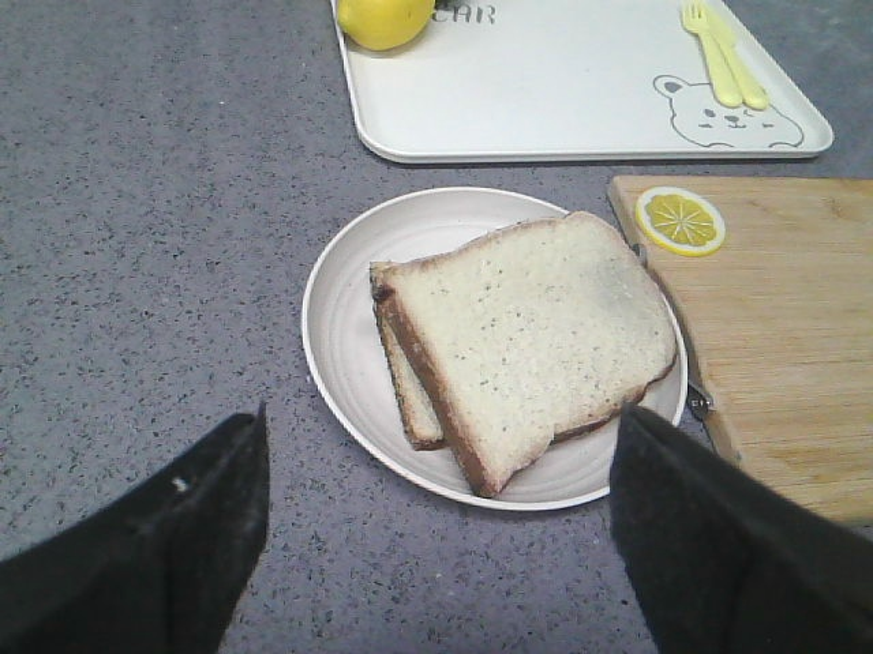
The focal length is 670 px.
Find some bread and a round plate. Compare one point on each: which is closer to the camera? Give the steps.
Bread: pixel (535, 327), depth ≈ 32.6 cm
Round plate: pixel (423, 224), depth ≈ 39.7 cm
Comparison: 32.6 < 39.7
Closer to the camera: bread
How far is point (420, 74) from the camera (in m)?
0.514
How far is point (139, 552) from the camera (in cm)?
7.1
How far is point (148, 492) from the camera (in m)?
0.080
